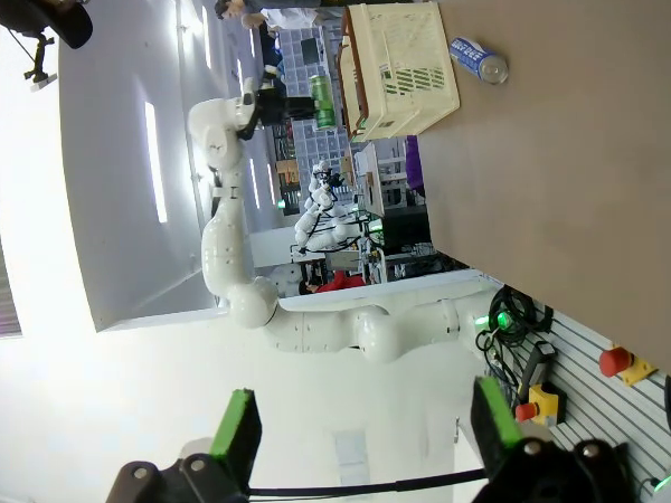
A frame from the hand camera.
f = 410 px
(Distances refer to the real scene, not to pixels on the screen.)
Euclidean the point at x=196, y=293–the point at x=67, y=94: 2.42 m
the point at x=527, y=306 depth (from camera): 0.85 m
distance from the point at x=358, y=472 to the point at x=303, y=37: 7.03 m
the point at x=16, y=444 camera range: 2.09 m
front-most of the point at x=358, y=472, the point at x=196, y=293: the point at x=358, y=472
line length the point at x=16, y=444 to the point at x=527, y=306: 3.37 m
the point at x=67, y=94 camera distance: 1.87 m
